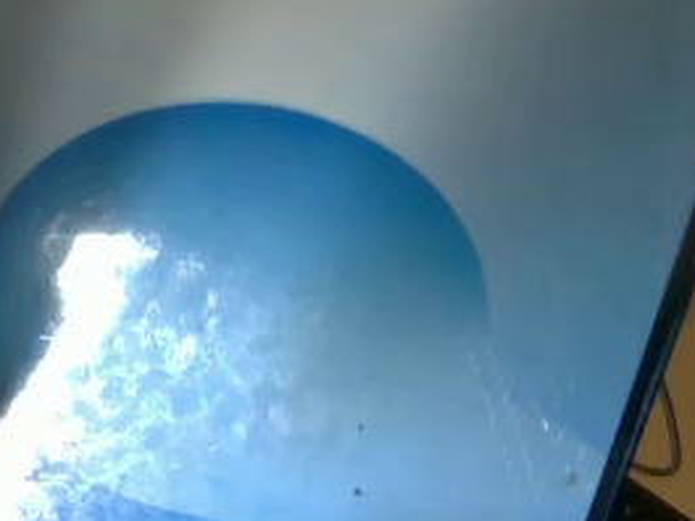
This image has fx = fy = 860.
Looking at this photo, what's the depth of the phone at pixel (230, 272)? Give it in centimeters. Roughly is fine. Approximately 7 cm.
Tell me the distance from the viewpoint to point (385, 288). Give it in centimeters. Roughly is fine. 7 cm or so.
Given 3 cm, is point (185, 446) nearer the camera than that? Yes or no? no
